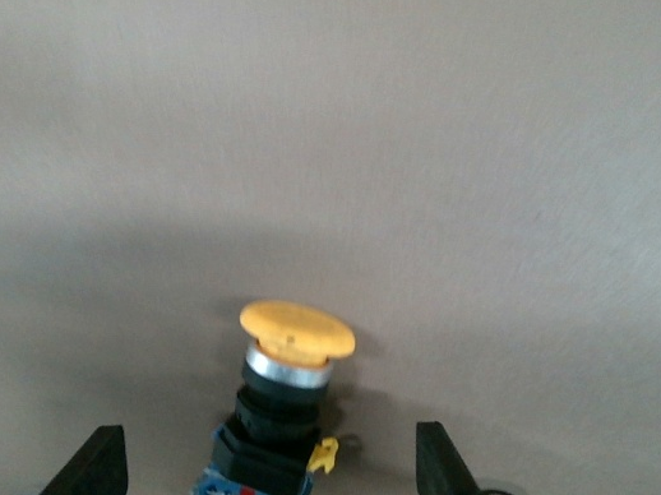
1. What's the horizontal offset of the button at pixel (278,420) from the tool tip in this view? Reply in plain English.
The left/right gap between the gripper fingers and the button at pixel (278,420) measures 0.3 cm to the right.
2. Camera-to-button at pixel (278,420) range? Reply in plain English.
Measured from the camera, the button at pixel (278,420) is 15.8 cm away.
